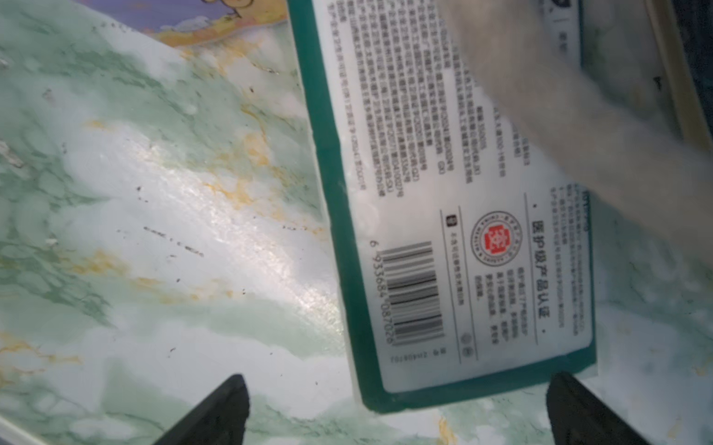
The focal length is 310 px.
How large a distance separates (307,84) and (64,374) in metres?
0.180

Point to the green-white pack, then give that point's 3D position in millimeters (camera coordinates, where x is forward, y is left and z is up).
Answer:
(448,184), at (91, -28, 11)

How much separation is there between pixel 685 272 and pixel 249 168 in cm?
24.6

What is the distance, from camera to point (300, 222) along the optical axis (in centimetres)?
15.2

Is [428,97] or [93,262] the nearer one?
[428,97]

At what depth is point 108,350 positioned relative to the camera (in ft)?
0.536

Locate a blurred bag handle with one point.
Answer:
(578, 127)

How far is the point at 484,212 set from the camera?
0.093 metres

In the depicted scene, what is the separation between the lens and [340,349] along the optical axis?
0.166 metres

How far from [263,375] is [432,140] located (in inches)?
5.62

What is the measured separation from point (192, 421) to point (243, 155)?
98 millimetres

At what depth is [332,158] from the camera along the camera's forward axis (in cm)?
9.0

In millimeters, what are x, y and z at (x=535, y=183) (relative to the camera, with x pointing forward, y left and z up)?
(91, -57, 11)

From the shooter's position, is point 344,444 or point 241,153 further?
point 344,444

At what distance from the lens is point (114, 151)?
145 mm

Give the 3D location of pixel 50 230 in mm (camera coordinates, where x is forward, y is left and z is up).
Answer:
(151, 132, -3)

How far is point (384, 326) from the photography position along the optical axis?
3.95 inches

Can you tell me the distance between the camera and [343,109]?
0.087 meters

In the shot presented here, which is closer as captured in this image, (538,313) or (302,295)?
(538,313)
